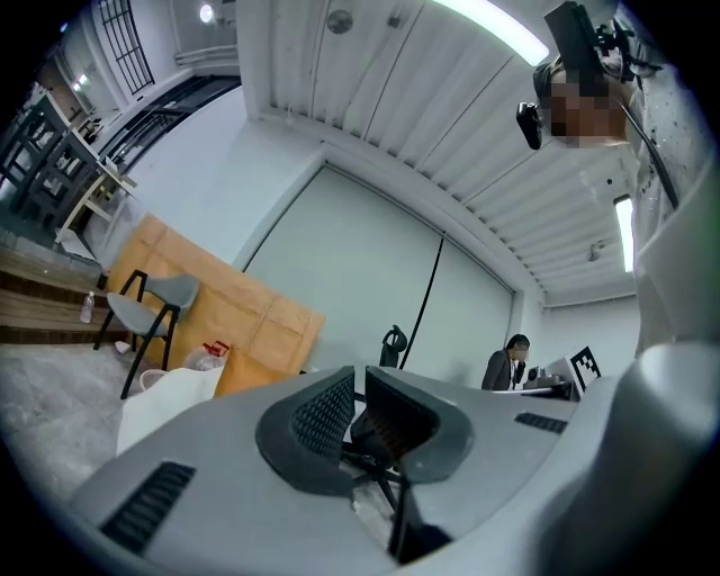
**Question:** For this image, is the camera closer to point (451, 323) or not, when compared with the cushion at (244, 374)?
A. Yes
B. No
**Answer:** B

